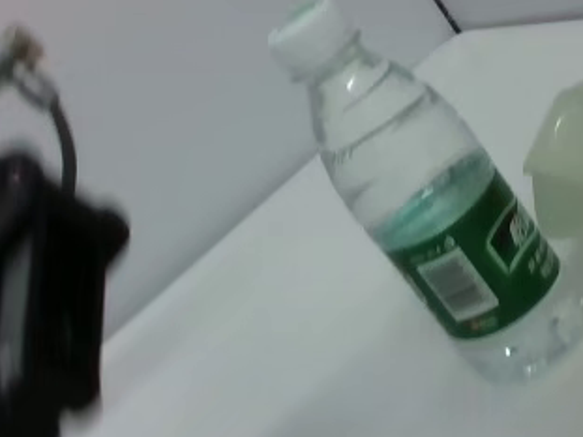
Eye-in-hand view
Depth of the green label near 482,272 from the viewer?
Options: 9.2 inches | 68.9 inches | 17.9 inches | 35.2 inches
17.9 inches
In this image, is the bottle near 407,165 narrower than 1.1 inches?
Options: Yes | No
No
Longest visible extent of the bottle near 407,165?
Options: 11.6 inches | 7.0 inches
7.0 inches
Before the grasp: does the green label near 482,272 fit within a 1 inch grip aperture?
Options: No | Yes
No
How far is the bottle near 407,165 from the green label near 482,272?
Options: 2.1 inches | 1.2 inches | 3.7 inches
2.1 inches
